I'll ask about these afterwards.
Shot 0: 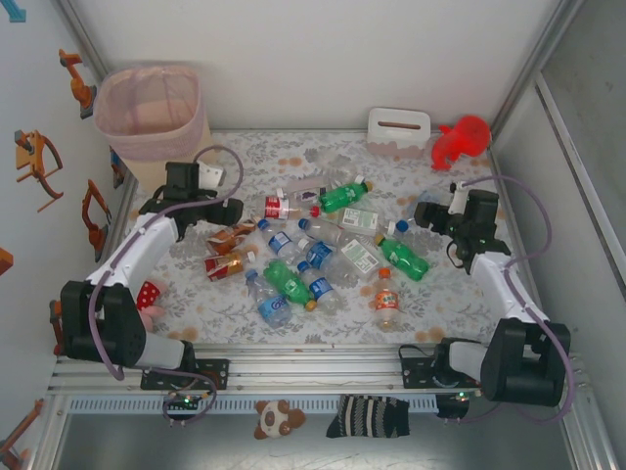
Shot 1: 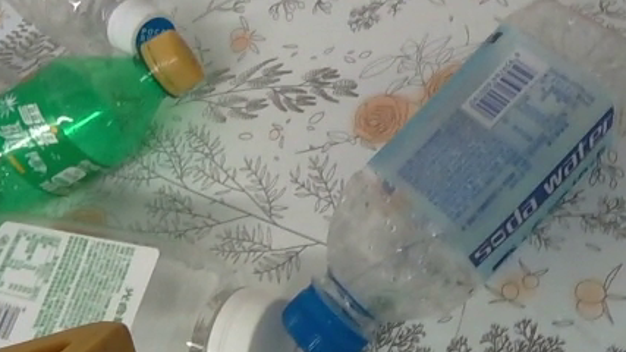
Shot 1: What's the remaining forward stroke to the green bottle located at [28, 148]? Estimated 0.169 meters.
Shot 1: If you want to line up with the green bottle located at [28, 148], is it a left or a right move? For the green bottle located at [28, 148], it's left.
